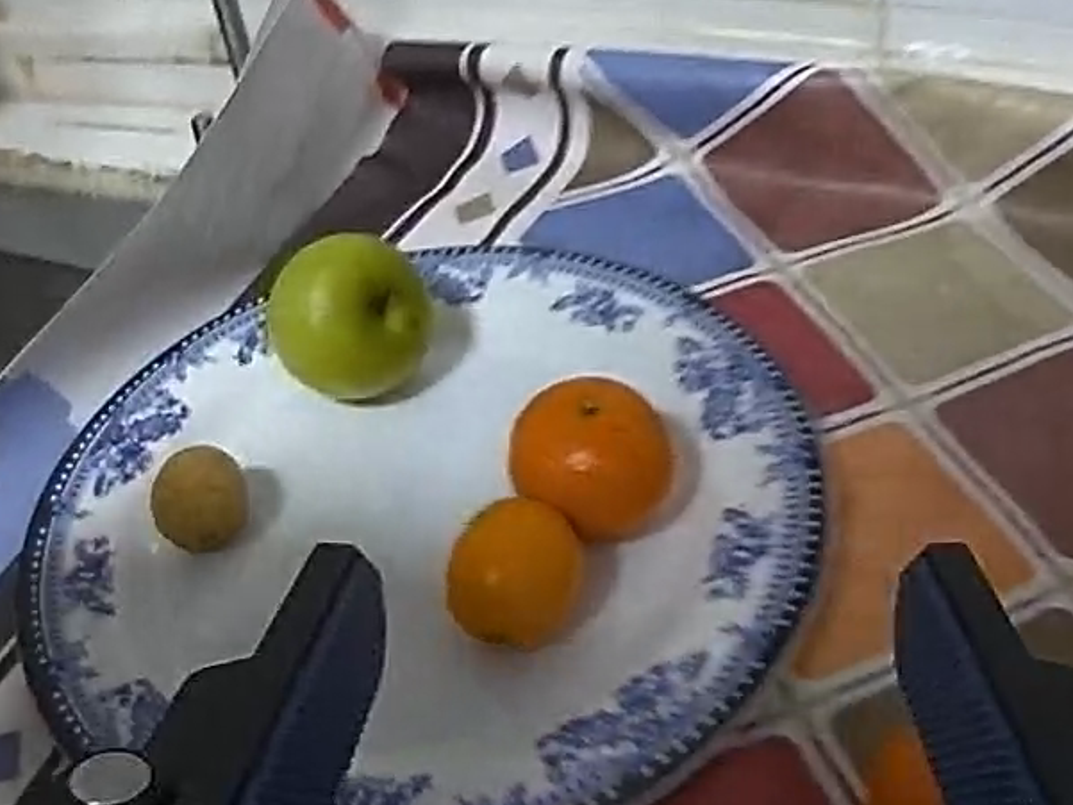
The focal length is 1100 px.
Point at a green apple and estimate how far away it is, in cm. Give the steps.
Position in the image: (350, 316)
Opposite edges: (275, 278), (423, 352)
Span in pixels = √((423 - 275)² + (352 - 278)²) = 165 px
Actual span ≈ 4.9 cm
Depth = focal length · actual span / span in pixels = 1100 · 4.9 / 165 = 32.7 cm
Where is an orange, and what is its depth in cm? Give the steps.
Position in the image: (588, 445)
Opposite edges: (524, 405), (663, 500)
Span in pixels = √((663 - 524)² + (500 - 405)²) = 168 px
Actual span ≈ 4.1 cm
Depth = focal length · actual span / span in pixels = 1100 · 4.1 / 168 = 26.8 cm
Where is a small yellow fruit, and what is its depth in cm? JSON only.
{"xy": [200, 486], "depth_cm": 27.2}
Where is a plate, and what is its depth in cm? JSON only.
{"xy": [490, 752], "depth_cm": 22.1}
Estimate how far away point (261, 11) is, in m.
0.484
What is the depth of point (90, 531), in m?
0.276
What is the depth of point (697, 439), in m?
0.296
